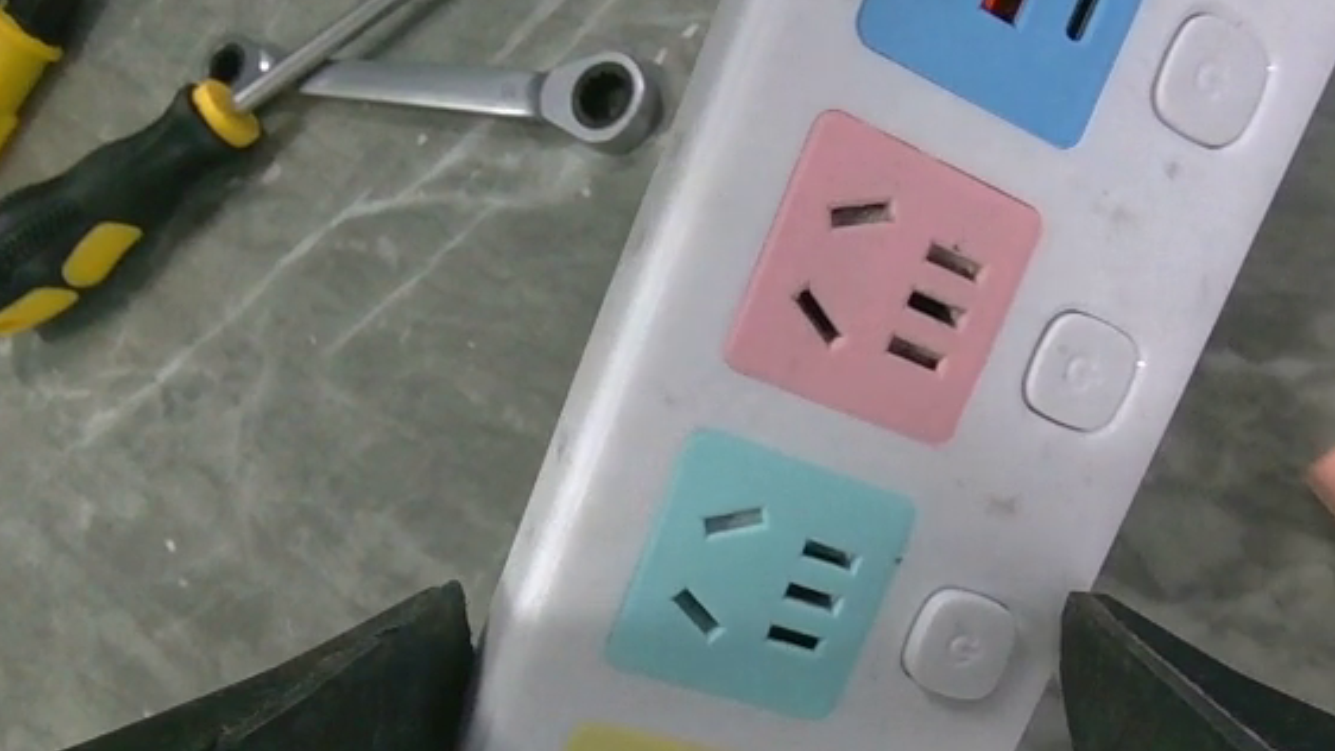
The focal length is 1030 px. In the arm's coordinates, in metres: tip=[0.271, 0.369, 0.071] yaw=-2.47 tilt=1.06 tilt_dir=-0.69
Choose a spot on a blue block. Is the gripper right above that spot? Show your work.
Blue block: pixel (766, 566)
Going straight down, the gripper lands at: (770, 614)
Gap right in the picture ≈ 0.005 m
Gap up in the picture ≈ 0.006 m
Picture right, in the arm's axes = (cos(yaw), sin(yaw)) = (cos(-2.47), sin(-2.47)) = (-0.783, -0.622)
Picture up, in the arm's axes = (-sin(yaw), cos(yaw)) = (0.622, -0.783)
Move = gap right × picture right + gap up × picture up = 0.005 × (-0.783, -0.622) + 0.006 × (0.622, -0.783) = (0.000, -0.008) m
Goal = tip + move = (0.271, 0.369) + (0.000, -0.008) = (0.271, 0.361) m
Distance to move = √(0.000² + (-0.008)²) = 0.008 m
Lined up (within 0.02 m)? 0.008 < 0.02, so yes
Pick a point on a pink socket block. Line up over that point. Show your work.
Pink socket block: pixel (899, 245)
Going straight down, the gripper lands at: (770, 614)
Gap right in the picture ≈ 0.025 m
Gap up in the picture ≈ 0.046 m
Picture right, in the arm's axes = (cos(yaw), sin(yaw)) = (cos(-2.47), sin(-2.47)) = (-0.783, -0.622)
Picture up, in the arm's axes = (-sin(yaw), cos(yaw)) = (0.622, -0.783)
Move = gap right × picture right + gap up × picture up = 0.025 × (-0.783, -0.622) + 0.046 × (0.622, -0.783) = (0.009, -0.052) m
Goal = tip + move = (0.271, 0.369) + (0.009, -0.052) = (0.280, 0.317) m
Distance to move = √(0.009² + (-0.052)²) = 0.053 m
Already lined up (within 0.02 m)? 0.053 ≥ 0.02, so no
